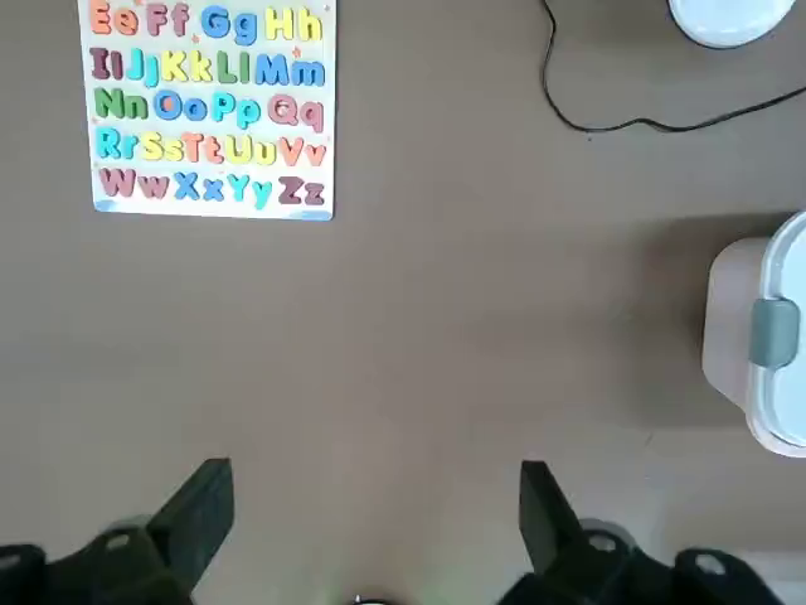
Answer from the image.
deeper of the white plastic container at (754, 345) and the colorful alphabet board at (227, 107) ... the colorful alphabet board
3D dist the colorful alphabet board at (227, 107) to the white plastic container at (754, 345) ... 62.6 centimeters
